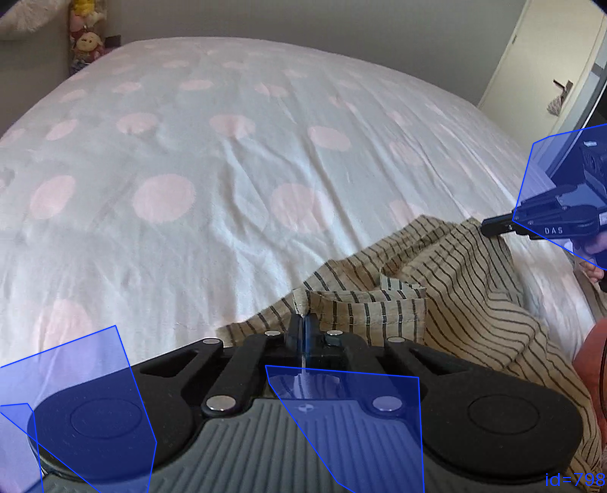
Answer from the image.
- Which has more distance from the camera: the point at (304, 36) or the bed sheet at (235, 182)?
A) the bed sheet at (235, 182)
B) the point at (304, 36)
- B) the point at (304, 36)
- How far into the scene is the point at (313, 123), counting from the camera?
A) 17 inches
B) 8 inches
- A) 17 inches
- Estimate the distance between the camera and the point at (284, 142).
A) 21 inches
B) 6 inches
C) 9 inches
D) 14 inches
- D) 14 inches
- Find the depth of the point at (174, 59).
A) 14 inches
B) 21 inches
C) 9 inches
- B) 21 inches
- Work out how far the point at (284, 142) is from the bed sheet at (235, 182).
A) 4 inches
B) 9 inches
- A) 4 inches
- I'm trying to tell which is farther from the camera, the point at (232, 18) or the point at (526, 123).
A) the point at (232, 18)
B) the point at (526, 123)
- B) the point at (526, 123)
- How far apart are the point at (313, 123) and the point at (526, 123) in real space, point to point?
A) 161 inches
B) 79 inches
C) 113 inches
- B) 79 inches
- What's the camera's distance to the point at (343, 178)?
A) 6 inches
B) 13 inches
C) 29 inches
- B) 13 inches
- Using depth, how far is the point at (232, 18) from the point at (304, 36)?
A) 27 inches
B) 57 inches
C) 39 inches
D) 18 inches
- D) 18 inches
